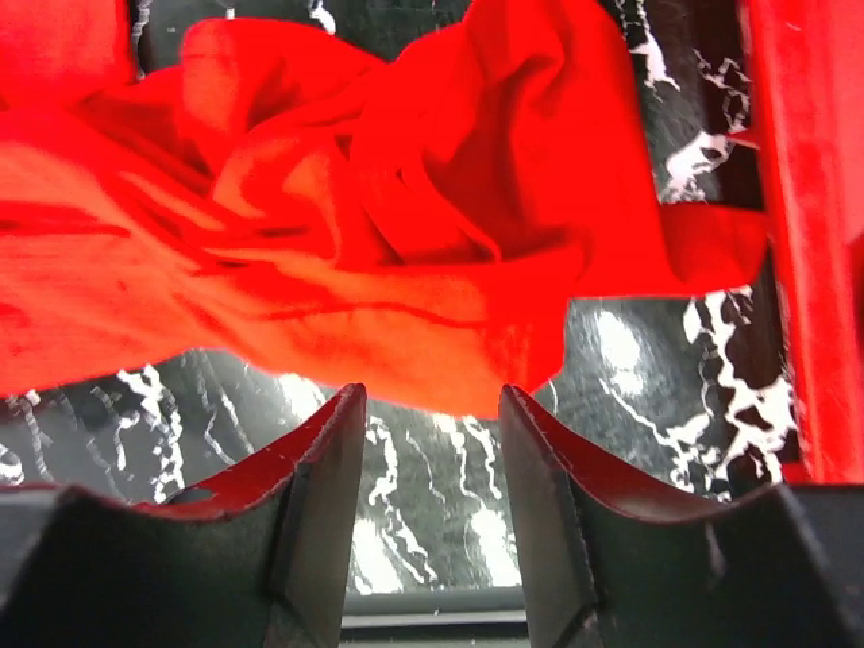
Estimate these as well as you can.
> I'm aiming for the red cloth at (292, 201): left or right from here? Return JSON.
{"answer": "left"}
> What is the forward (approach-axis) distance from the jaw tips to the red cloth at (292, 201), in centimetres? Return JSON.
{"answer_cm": 8.4}
